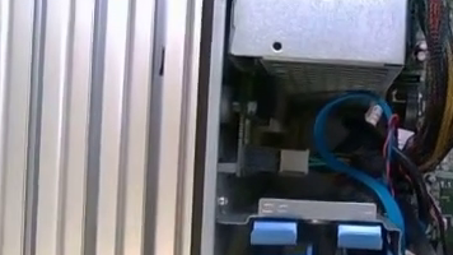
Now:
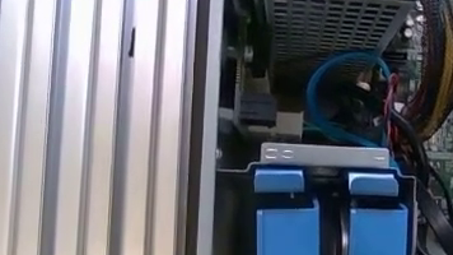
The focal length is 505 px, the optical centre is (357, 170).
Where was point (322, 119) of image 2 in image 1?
[329, 152]
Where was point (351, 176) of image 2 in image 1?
[341, 229]
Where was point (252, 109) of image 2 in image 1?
[253, 161]
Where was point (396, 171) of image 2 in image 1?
[382, 223]
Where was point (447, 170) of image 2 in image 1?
out of view
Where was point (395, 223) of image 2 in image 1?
out of view
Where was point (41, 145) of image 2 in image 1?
[82, 160]
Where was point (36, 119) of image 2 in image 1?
[77, 135]
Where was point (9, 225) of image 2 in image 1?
[56, 231]
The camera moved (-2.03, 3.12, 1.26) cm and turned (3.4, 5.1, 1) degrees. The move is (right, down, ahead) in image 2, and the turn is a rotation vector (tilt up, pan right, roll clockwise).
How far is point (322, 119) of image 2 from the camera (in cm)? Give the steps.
In image 1: (329, 152)
Lens distortion: small
With the camera's turn undone = (329, 152) rotated by (-3.4, -5.1, -1) degrees = (284, 183)
Parallax in y = 183 - 119 = 64 px
Pixels from centre = 183 - 170 = 13 px
Depth = (focal length * move down - pixels from centre * move ahead) / parallax = (505 * 3.12 - 13 * 1.26) / 64 = (1575.6 - 16.38) / 64 = 1559.22 / 64 = 24.4 cm
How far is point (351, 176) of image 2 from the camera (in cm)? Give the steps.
In image 1: (341, 229)
Lens distortion: small
With the camera's turn undone = (341, 229) rotated by (-3.4, -5.1, -1) degrees = (297, 261)
Parallax in y = 261 - 176 = 85 px
Pixels from centre = 261 - 170 = 91 px
Depth = (focal length * move down - pixels from centre * move ahead) / parallax = (505 * 3.12 - 91 * 1.26) / 85 = (1575.6 - 114.66) / 85 = 1460.94 / 85 = 17.2 cm
